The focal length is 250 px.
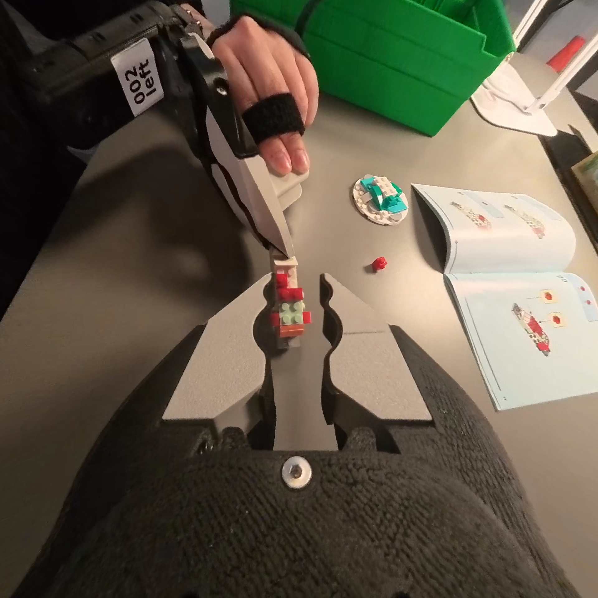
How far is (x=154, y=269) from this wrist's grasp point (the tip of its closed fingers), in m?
0.113

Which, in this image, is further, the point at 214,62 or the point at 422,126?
the point at 422,126

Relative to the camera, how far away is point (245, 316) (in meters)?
0.100

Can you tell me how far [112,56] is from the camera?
15.2cm

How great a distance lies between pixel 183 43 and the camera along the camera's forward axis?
14.1cm

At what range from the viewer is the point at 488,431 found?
6.1cm

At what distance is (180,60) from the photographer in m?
0.151

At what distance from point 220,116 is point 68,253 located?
0.465 ft

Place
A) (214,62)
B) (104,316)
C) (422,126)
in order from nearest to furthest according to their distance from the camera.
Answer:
1. (214,62)
2. (104,316)
3. (422,126)

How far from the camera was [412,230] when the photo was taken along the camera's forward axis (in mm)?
267

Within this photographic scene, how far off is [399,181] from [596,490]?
0.327 meters

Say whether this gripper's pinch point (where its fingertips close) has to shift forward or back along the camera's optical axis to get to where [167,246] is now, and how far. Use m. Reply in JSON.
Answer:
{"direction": "forward", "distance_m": 0.043}

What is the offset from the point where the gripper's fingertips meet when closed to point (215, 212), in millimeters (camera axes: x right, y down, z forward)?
(-72, -62, 65)

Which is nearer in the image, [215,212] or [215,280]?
[215,280]

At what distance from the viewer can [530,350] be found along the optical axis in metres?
0.238

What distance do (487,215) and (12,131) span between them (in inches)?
15.39

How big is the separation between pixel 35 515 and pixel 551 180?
25.08 inches

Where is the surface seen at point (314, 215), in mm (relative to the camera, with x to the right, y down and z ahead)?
(15, -81, 243)

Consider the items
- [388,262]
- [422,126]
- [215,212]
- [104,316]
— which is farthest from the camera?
[422,126]

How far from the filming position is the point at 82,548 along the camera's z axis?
4.2 centimetres

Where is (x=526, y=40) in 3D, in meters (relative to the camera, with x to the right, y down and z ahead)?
(1.031, -1.175, 1.138)

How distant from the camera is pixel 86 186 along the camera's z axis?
0.656 feet

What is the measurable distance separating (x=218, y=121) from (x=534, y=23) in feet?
5.909

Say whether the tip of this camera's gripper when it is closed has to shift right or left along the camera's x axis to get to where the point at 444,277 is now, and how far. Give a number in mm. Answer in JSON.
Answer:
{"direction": "right", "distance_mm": 146}

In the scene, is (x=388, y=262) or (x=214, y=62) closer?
(x=214, y=62)

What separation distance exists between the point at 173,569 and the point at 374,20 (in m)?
0.396

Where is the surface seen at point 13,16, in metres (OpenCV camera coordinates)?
(-0.250, -0.247, 0.219)
